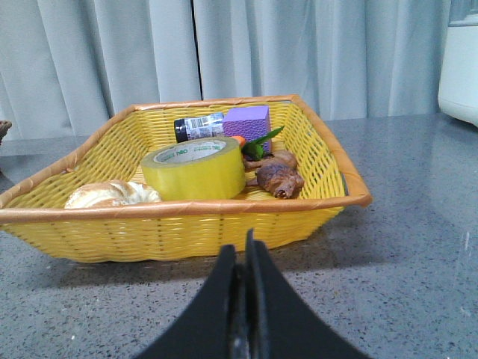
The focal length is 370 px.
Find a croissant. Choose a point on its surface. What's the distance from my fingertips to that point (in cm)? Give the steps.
Where the fingertips would meet: at (246, 271), depth ≈ 11.7 cm
Croissant: at (115, 192), depth ≈ 32.1 cm
Forward = object depth − fingertip depth = 32.1 − 11.7 = 20.4 cm
Right of the fingertips ≈ -10.8 cm
Down from the fingertips ≈ -1.3 cm
Straight-line distance = √(forward² + right² + down²) = √(20.4² + (-10.8)² + (-1.3)²) = 23.1 cm
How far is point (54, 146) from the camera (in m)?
0.722
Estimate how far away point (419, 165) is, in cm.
48.5
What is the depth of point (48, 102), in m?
0.770
